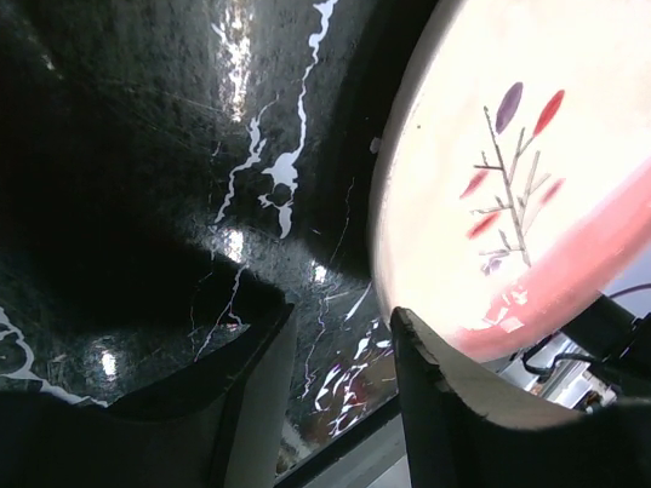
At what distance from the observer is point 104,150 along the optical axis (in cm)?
8.1

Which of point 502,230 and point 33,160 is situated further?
point 502,230

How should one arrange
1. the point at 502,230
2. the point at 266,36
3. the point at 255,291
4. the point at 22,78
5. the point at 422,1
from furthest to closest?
the point at 502,230 > the point at 255,291 > the point at 422,1 > the point at 266,36 > the point at 22,78

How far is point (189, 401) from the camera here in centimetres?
7.2

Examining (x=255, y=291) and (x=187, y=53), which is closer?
(x=187, y=53)

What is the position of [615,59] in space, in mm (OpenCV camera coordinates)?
(94, -60, 150)

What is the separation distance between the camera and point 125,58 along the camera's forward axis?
0.074 metres

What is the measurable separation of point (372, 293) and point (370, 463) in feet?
0.764

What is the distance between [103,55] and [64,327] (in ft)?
0.185

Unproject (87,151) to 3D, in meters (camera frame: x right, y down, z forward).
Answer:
(-0.039, -0.015, 0.079)

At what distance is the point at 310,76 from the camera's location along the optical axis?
10.0 centimetres

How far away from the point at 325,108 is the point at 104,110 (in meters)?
0.048

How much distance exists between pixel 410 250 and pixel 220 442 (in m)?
0.109

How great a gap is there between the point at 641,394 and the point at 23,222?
1.770ft

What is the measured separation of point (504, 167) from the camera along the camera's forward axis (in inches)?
6.36

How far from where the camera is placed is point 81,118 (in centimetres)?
7.6

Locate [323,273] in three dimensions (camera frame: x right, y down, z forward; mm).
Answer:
(-1, 9, 152)

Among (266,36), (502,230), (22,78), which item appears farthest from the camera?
(502,230)

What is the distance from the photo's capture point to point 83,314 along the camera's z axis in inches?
3.91

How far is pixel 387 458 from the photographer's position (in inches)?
15.46

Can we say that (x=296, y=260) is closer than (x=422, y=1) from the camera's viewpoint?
No

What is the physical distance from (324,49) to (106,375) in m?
0.091

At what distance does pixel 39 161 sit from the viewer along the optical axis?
75mm
